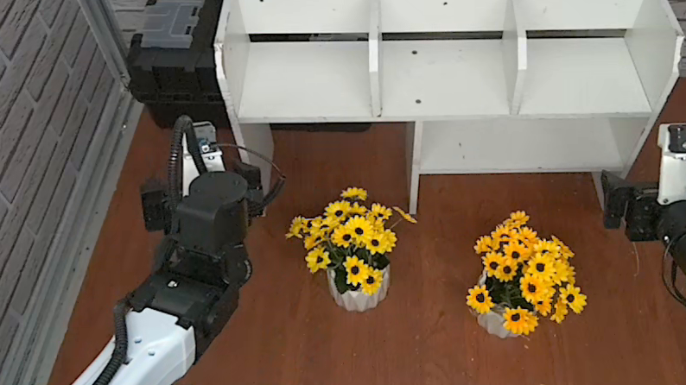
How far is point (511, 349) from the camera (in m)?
0.895
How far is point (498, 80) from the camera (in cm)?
89.4
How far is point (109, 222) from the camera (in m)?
1.020
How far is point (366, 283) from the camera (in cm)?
82.3
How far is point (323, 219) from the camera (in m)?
0.842
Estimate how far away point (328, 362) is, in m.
0.878
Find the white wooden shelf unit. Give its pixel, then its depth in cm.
(492, 72), 89.4 cm
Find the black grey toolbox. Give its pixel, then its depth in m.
(172, 64), 1.026 m
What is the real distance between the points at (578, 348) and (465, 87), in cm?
40.8
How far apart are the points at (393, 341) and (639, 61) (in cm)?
53.6
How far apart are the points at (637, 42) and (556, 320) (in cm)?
41.1
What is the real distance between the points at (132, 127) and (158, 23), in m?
0.218
